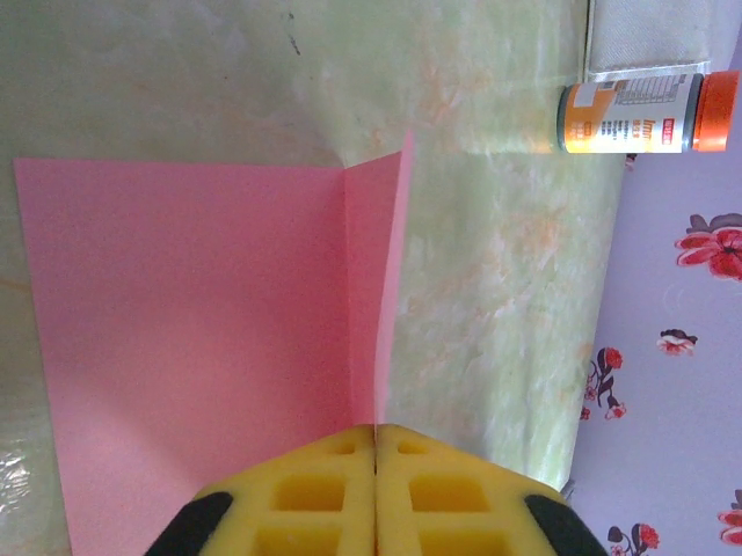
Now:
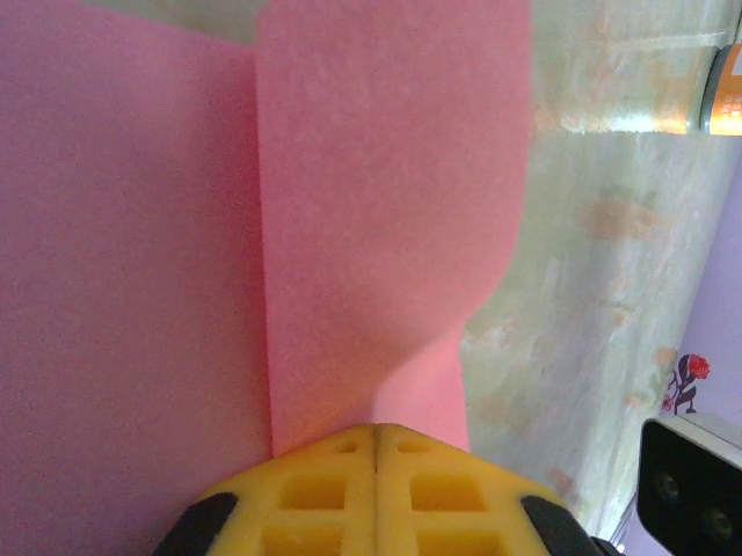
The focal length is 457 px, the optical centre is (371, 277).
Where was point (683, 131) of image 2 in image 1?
[541, 150]
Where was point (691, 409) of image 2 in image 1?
[611, 397]
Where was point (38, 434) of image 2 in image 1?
[64, 289]
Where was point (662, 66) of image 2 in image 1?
[501, 101]
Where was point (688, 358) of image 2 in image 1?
[604, 351]
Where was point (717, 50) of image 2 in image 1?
[563, 88]
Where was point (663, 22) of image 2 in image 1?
[493, 71]
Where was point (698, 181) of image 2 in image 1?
[573, 191]
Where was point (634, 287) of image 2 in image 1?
[515, 275]
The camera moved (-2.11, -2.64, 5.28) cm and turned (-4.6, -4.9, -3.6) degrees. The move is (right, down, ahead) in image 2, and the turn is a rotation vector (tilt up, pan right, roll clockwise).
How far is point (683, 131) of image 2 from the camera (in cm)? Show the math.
Match in image 1: (541, 150)
Lens distortion: small
Corrected for the turn = (541, 150) rotated by (4.6, 4.9, 3.6) degrees = (602, 117)
Shift in x = 602 − 683 = -81 px
Pixels from centre = 602 − 371 = 231 px
Depth = (focal length × move right − pixels from centre × move ahead) ÷ shift = (457 × (-2.11) − 231 × 5.28) ÷ (-81) = (-964.27 − 1219.68) ÷ (-81) = -2183.95 ÷ (-81) = 27.0 cm
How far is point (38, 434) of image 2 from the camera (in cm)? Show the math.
Match in image 1: (64, 289)
Lens distortion: small
Corrected for the turn = (64, 289) rotated by (4.6, 4.9, 3.6) degrees = (118, 235)
Shift in y = 235 − 434 = -199 px
Pixels from centre = 235 − 277 = -42 px
Depth = (focal length × move down − pixels from centre × move ahead) ÷ shift = (457 × (-2.64) − (-42) × 5.28) ÷ (-199) = (-1206.48 − (-221.76)) ÷ (-199) = -984.72 ÷ (-199) = 4.9 cm
